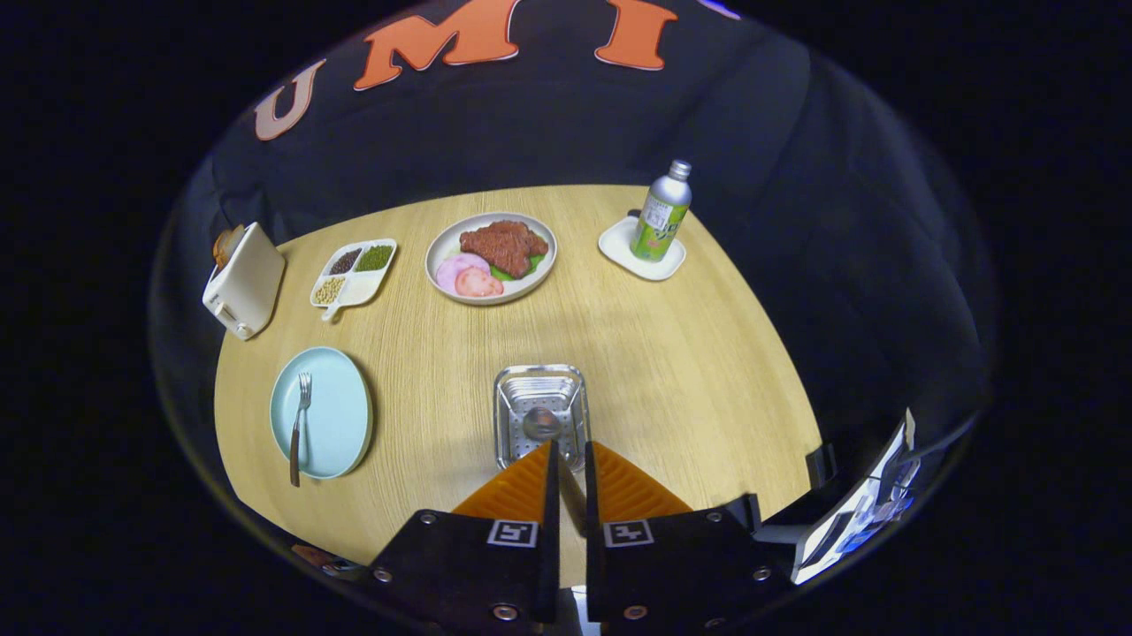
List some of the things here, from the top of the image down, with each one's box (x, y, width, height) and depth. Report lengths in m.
green aluminum bottle: [630, 160, 62, 102], 0.342 m
round white plate: [424, 212, 134, 94], 0.439 m
white divided dish: [598, 216, 88, 65], 0.475 m
cooked meat patty: [460, 221, 88, 57], 0.416 m
white divided dish: [310, 238, 87, 84], 0.377 m
tomato slice: [455, 267, 48, 30], 0.394 m

